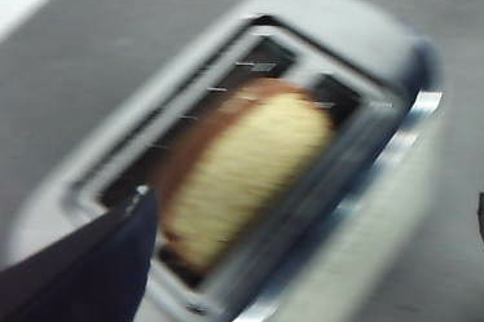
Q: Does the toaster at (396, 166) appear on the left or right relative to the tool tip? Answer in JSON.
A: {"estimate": "right"}
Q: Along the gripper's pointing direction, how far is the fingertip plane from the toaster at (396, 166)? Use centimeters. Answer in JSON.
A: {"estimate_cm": 17.9}
